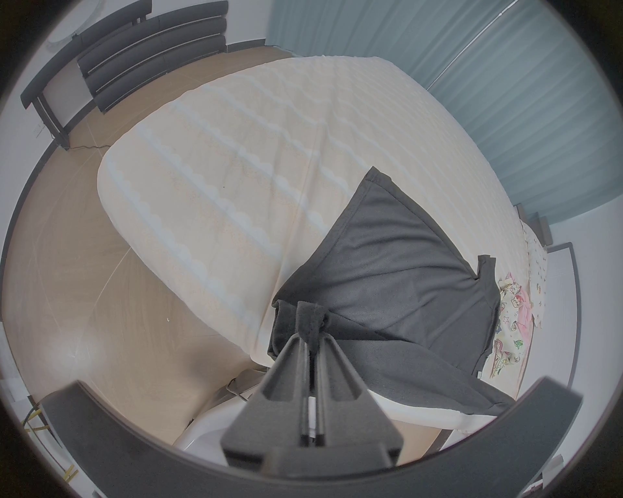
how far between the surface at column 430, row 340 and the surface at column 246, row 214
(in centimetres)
35.3 cm.

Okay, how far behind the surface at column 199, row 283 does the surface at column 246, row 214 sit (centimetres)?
2.8 cm.

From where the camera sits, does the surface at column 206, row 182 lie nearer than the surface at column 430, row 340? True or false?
True.

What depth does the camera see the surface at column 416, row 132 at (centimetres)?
38.8 cm.

